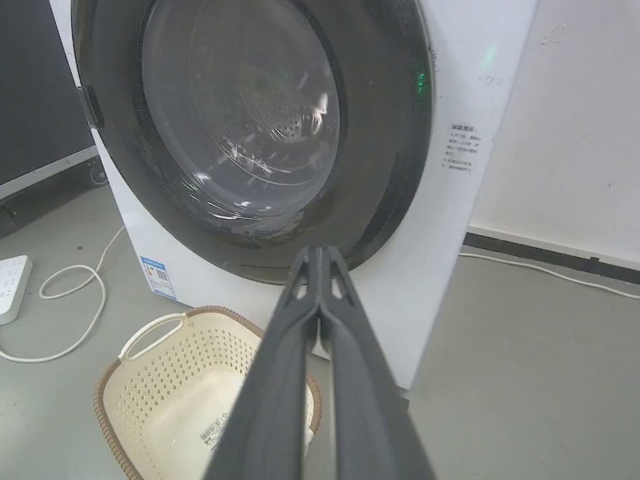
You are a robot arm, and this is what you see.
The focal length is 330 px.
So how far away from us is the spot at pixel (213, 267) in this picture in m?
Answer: 0.612 meters
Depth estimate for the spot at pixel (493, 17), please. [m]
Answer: 0.266 meters
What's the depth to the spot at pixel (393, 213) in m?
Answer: 0.342 meters
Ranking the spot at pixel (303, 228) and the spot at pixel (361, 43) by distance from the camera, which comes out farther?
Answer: the spot at pixel (303, 228)
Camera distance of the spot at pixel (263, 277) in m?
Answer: 0.492 meters
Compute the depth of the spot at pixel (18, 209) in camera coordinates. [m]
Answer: 1.145 meters
